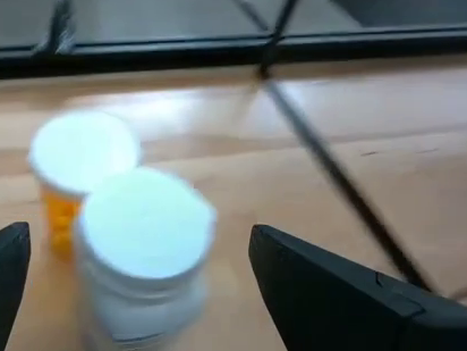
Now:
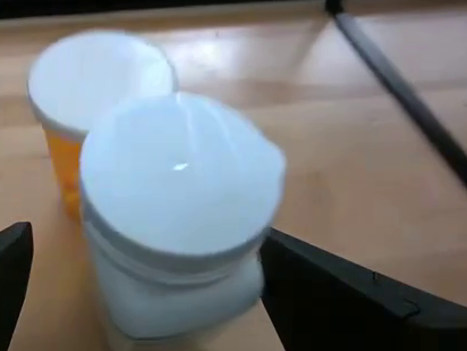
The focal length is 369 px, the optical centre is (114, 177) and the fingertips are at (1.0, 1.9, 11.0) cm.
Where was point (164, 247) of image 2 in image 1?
[139, 276]
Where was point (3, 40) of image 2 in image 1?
out of view
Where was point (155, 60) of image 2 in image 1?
[126, 139]
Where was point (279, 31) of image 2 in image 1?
[221, 92]
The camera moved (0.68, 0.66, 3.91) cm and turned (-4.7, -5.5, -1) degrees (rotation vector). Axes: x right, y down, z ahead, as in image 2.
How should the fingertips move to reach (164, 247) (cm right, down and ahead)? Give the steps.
Same point in image 1: (139, 276)
Lens distortion: small
Corrected for the turn = (139, 276) rotated by (4.7, 5.5, 1) degrees = (173, 246)
Disparity in x = 173 - 164 = 9 px, too small to triangulate
Depth: about 7.3 cm
Right of the camera = (x - centre x) * depth / focal length = (164 - 114) * 7.3 / 369 = 1.0 cm
Down from the camera = (y - centre y) * depth / focal length = (247 - 177) * 7.3 / 369 = 1.4 cm
From the fingertips = (right, down, depth) - fingertips = (1.0, 1.4, 7.3) - (1.0, 1.9, 11.0) = (0.0, -0.5, -3.7) cm
If I closed now, would that point be between the fingertips? maybe
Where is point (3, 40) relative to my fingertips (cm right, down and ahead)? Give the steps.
Same point in image 1: out of view, so can't triangulate
Depth: about 23.8 cm
Right of the camera = (x - centre x) * depth / focal length = (3 - 114) * 23.8 / 369 = -7.2 cm
Down from the camera = (y - centre y) * depth / focal length = (40 - 177) * 23.8 / 369 = -8.8 cm
From the fingertips = (right, down, depth) - fingertips = (-7.2, -8.8, 23.8) - (1.0, 1.9, 11.0) = (-8.2, -10.7, 12.8) cm
If I closed now, would that point be between the fingertips? no
